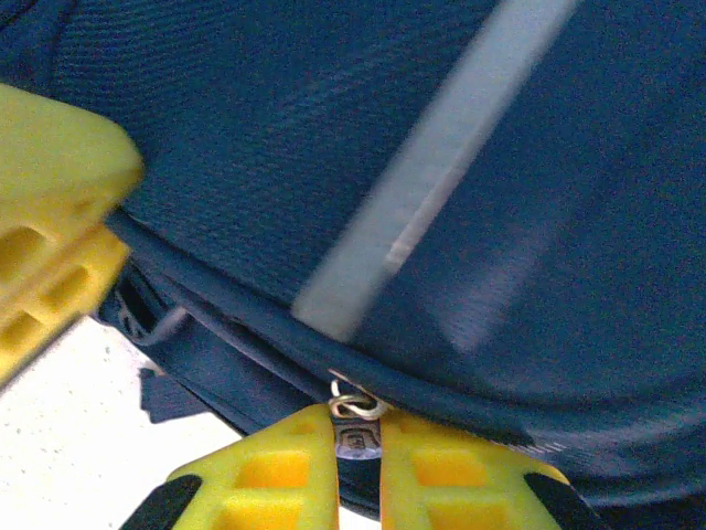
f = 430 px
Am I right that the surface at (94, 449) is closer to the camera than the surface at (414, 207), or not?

no

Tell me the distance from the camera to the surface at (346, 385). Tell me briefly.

I'd estimate 82 mm.

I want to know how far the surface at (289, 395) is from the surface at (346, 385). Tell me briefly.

Around 45 mm.

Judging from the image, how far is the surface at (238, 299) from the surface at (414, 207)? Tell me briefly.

Looks like 34 mm.

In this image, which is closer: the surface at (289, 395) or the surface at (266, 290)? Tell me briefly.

That's the surface at (266, 290).

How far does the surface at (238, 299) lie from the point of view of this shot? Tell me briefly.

Looks like 76 mm.

